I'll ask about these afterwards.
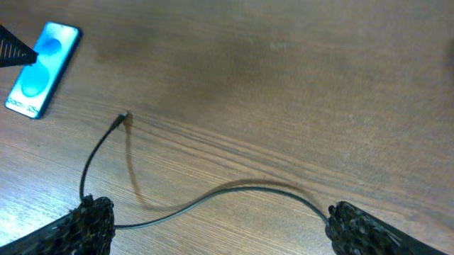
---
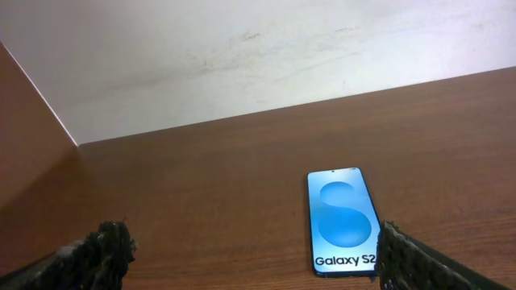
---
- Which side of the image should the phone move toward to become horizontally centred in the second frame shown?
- left
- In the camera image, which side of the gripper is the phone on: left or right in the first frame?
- left
